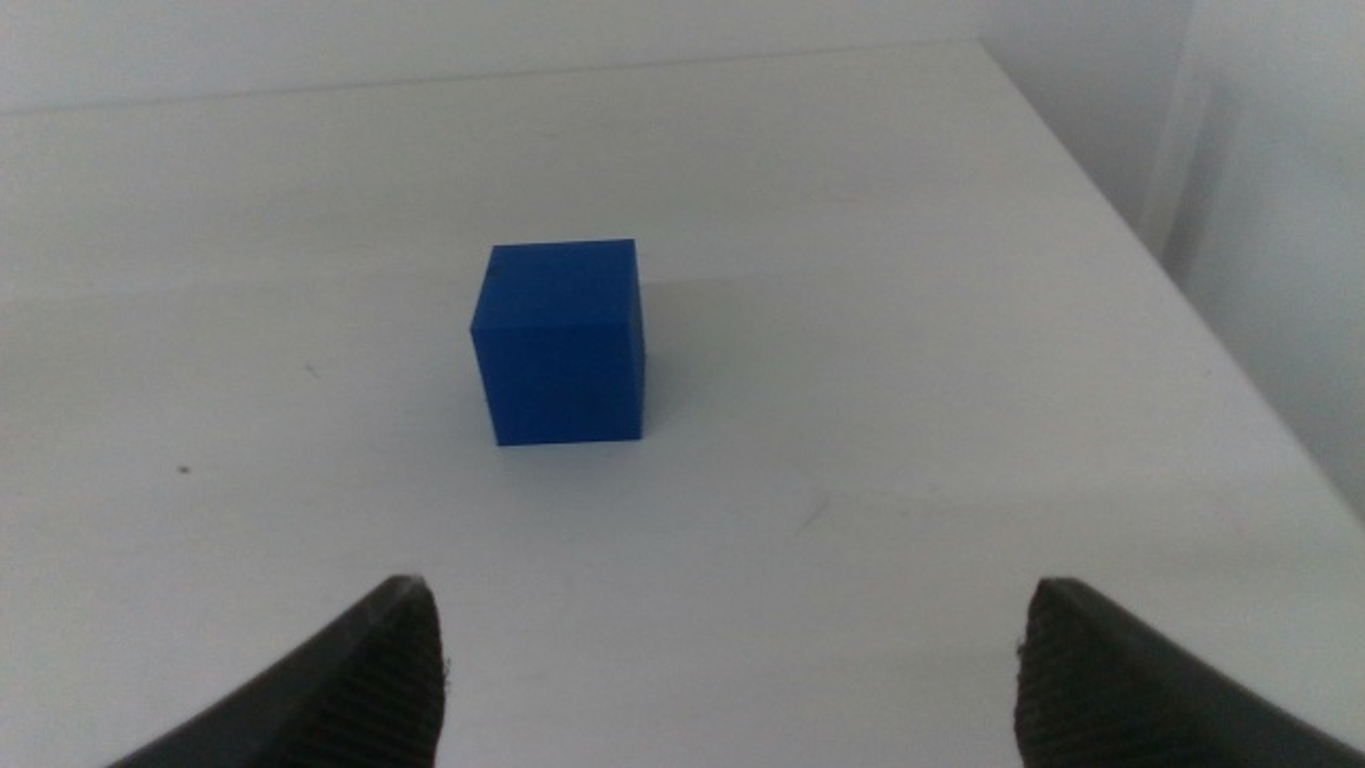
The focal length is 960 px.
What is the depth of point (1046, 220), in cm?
43.2
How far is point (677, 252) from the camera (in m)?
0.431
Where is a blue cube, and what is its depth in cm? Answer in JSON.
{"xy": [557, 329], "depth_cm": 30.2}
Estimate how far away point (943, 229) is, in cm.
43.2
